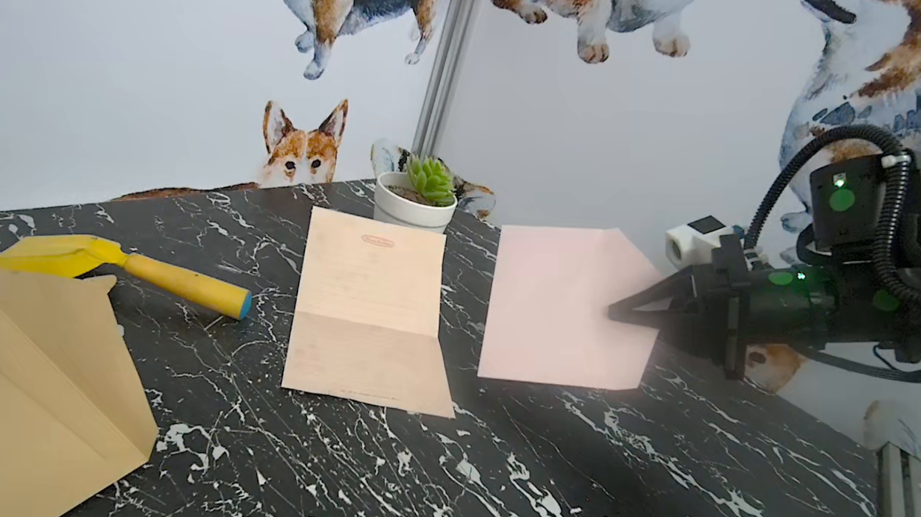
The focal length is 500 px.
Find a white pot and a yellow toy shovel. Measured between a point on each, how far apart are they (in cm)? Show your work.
White pot: pixel (397, 211), depth ≈ 52.6 cm
Yellow toy shovel: pixel (54, 254), depth ≈ 38.7 cm
Difference in the image plane ≈ 27.0 cm
Depth difference = 52.6 - 38.7 = 13.9 cm
Total distance = √(difference in the image plane² + depth difference²) = √(27.0² + 13.9²) = 30.4 cm
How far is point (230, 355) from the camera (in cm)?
38.9
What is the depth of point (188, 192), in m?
0.622
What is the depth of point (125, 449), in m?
0.298
